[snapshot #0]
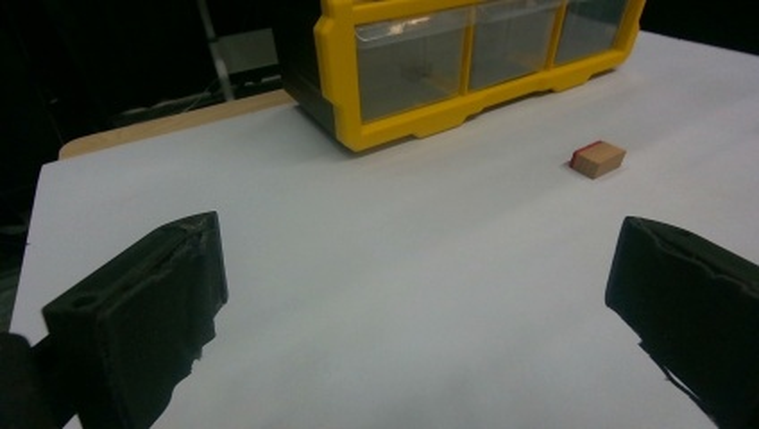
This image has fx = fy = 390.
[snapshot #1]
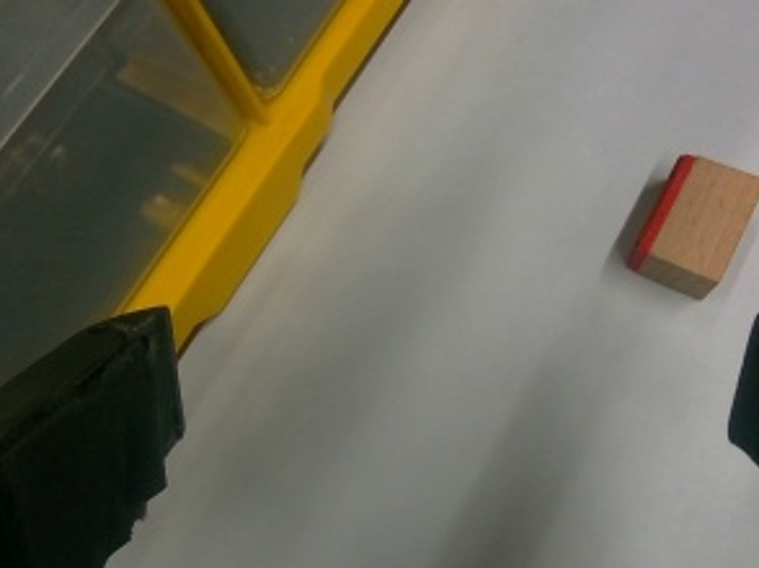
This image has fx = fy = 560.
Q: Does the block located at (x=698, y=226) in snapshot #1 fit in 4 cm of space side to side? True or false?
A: True
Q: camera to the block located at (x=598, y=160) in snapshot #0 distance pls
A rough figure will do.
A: 30 cm
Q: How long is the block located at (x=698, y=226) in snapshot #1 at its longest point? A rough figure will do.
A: 4 cm
